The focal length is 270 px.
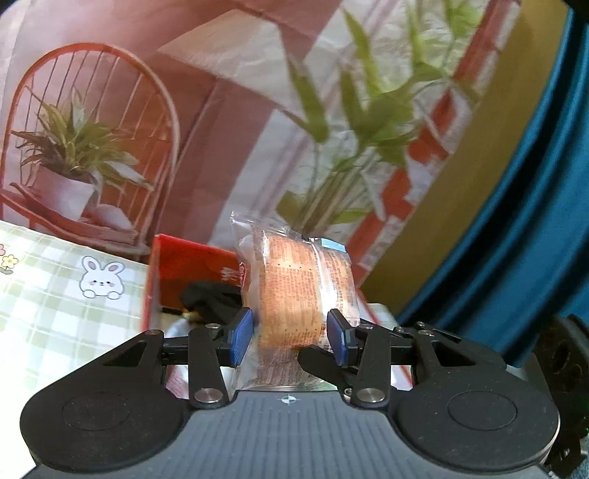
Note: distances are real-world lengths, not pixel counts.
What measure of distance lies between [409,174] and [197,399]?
57.9cm

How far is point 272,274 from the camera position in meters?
0.15

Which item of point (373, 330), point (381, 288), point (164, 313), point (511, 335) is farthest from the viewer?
point (381, 288)

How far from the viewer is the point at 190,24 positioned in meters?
0.29

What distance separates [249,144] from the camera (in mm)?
438

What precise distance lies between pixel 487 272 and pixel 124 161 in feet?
3.03

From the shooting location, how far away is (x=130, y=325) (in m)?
0.29

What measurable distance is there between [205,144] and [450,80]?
0.51 metres

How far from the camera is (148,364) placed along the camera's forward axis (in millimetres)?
66

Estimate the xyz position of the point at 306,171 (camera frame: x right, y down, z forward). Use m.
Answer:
(0.030, -0.135, 0.487)

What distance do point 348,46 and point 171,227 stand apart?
0.47 m

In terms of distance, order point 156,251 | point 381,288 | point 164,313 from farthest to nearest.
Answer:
point 381,288 → point 164,313 → point 156,251

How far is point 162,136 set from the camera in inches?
15.40

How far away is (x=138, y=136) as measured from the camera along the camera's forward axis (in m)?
0.38

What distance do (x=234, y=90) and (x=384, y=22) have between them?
0.30 metres

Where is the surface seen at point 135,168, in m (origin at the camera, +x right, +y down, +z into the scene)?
(-0.275, -0.134, 0.409)

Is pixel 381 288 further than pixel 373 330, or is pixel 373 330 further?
pixel 381 288

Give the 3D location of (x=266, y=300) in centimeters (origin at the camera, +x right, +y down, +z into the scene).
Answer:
(-1.3, 3.0, 14.1)

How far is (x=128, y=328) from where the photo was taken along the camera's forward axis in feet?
0.95

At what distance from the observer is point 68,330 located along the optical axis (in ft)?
0.76

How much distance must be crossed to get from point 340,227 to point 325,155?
165mm

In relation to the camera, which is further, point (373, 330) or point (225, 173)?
point (225, 173)
